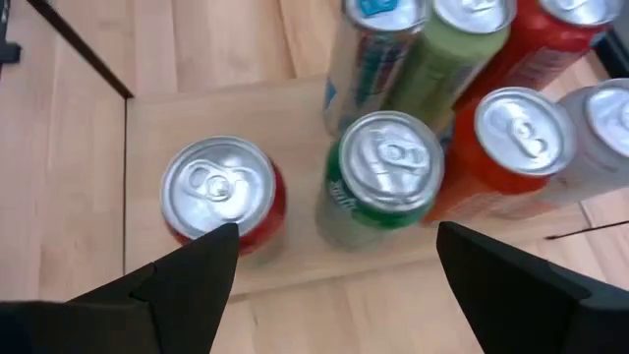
Which one is less deep in the scene, the spot at (537,213) or the spot at (543,308)? -> The spot at (543,308).
Depth estimate for the spot at (383,146), please. No need to be exact. -> Approximately 17 cm.
camera to the spot at (32,223) longer than camera to the spot at (182,250)? Answer yes or no. -> Yes.
Is the camera more than 19 cm away from the spot at (17,244)? Answer yes or no. -> Yes.
Does the spot at (595,17) sit beyond the 40 cm mark from the camera? Answer yes or no. -> No.
Length of the straight line joining the spot at (543,308) and the spot at (182,250)? No need to be exact. -> Approximately 8 cm.
